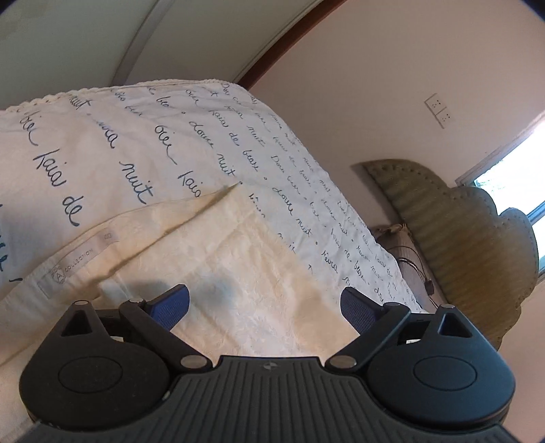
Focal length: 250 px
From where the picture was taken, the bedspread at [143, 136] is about 231 mm away.
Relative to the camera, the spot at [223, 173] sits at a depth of 312 mm.
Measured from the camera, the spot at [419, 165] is 1127 mm away.
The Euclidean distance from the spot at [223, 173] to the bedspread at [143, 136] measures 113 mm.
